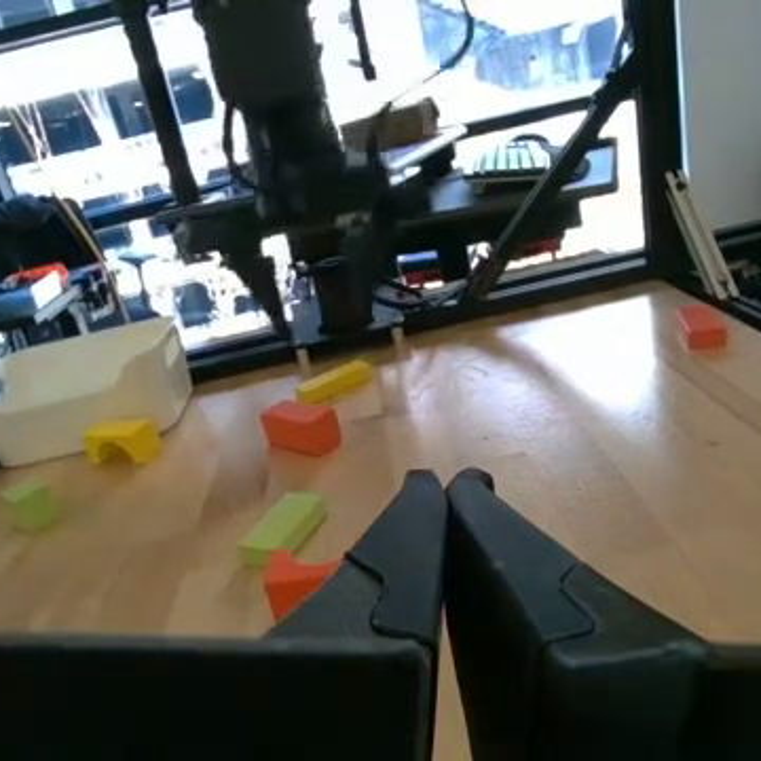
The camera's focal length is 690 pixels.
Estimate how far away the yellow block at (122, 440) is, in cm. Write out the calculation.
Physical size ≈ 6.6 cm
Opposite edges: (85, 443), (159, 439)
Size in the image = √((159 - 85)² + (443 - 439)²) = 74 px
Distance from the camera = focal length × physical size / size in the image = 690 × 6.6 / 74 = 61.5 cm
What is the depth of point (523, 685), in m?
0.064
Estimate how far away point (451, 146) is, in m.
1.469
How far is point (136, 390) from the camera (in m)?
0.650
